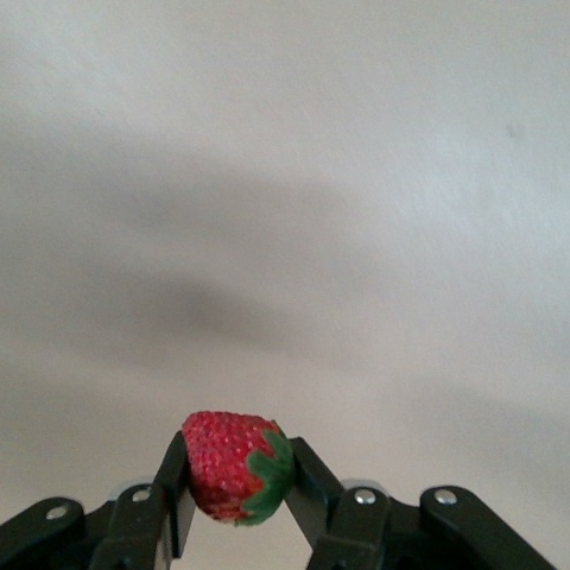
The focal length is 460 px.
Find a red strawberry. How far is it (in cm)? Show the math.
Pixel: (239, 451)
Endpoints: (238, 415), (238, 524)
Size in the image = 524 − 415 = 109 px
Physical size ≈ 3.0 cm
Distance = focal length × physical size ÷ size in the image = 460 × 3.0 ÷ 109 = 12.7 cm
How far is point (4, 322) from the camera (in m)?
0.315
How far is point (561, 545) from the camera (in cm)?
30.0
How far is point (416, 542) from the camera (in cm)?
9.8
